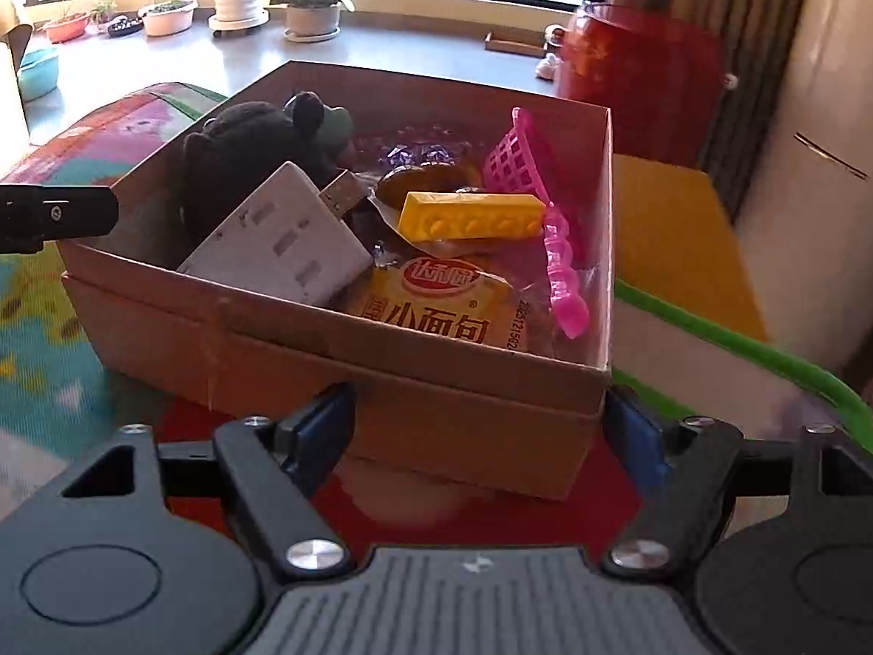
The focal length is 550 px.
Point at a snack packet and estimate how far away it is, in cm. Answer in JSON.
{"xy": [434, 311], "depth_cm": 19.6}
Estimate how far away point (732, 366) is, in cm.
24.4
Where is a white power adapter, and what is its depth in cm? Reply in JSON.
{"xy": [282, 245], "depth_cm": 19.6}
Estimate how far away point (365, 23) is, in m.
2.506
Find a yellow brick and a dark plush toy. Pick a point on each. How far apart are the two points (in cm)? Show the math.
Yellow brick: pixel (471, 215), depth ~ 22.1 cm
Dark plush toy: pixel (234, 162), depth ~ 22.3 cm
Offset in the image plane ~ 10.8 cm
Depth offset = 22.3 - 22.1 = 0.2 cm
Total distance = sqrt(offset in the image plane**2 + depth offset**2) = sqrt(10.8**2 + 0.2**2) = 10.8 cm
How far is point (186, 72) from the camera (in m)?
1.959
